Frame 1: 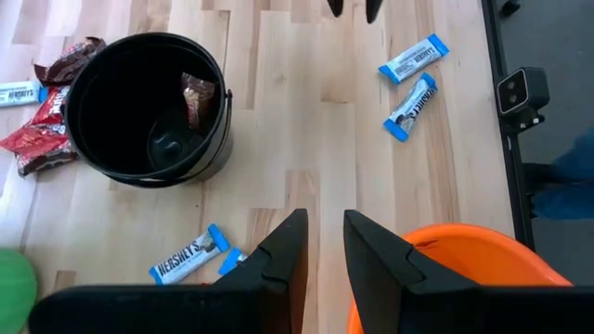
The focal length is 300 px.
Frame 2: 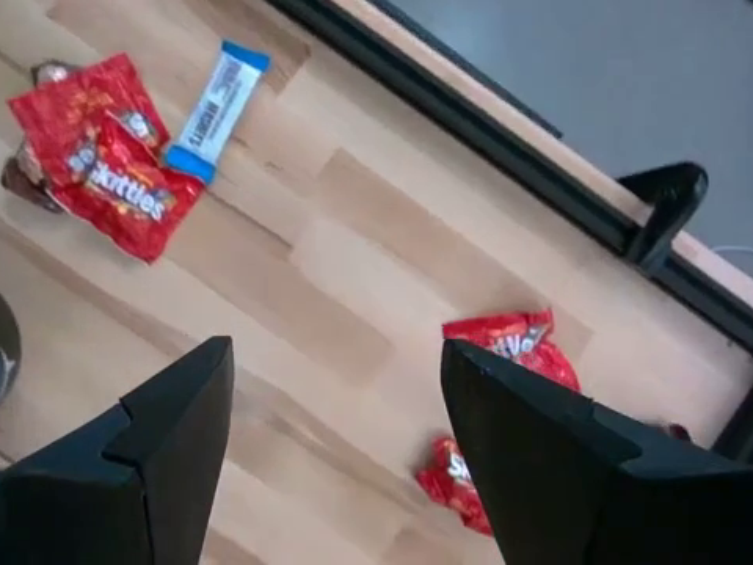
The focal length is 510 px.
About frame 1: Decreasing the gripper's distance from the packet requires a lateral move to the right.
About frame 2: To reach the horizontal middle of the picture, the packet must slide right.
